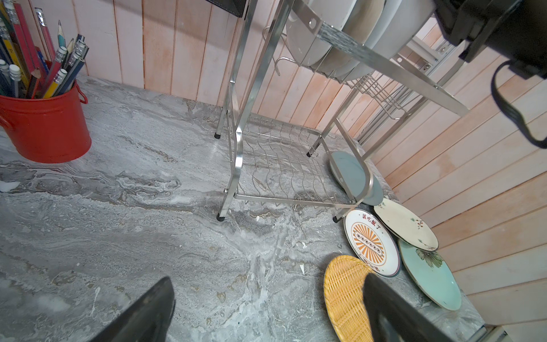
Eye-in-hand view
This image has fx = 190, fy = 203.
Report the depth value at the spot at pixel (138, 284). Give it in centimetres. No need to be exact. Answer: 27 centimetres.
Report the depth value at the spot at pixel (106, 164). Give it in centimetres. No need to be exact. Answer: 35 centimetres.
Report the depth value at the spot at pixel (432, 55). Give it in centimetres. No need to be exact. Answer: 67 centimetres.
Report the depth value at the spot at pixel (114, 191). Give it in centimetres. No need to be exact. Answer: 33 centimetres.
Report the depth value at the spot at pixel (337, 136). Give it in centimetres. No need to be exact. Answer: 85 centimetres.
